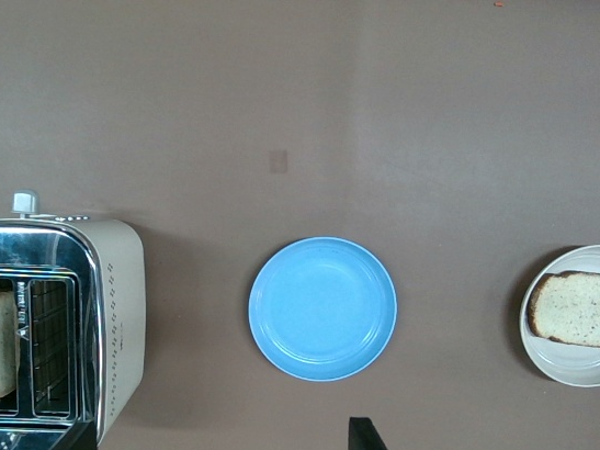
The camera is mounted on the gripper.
the blue plate how wide
(in inches) Say it as you would aloud.
eight inches
The blue plate — depth (inches)? Say it as you would aloud.
twenty-three inches
Could you estimate how far the toaster is from the camera (inches)? Say it as you would aloud.
sixteen inches
